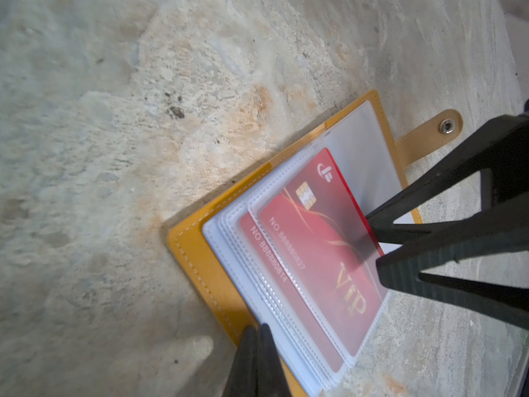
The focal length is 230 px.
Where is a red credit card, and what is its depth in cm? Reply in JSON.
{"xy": [313, 221], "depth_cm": 10.9}
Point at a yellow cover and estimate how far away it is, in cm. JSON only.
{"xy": [189, 246], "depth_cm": 8.8}
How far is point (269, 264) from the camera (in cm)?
9.5
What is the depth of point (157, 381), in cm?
8.2
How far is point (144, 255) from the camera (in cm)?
8.4
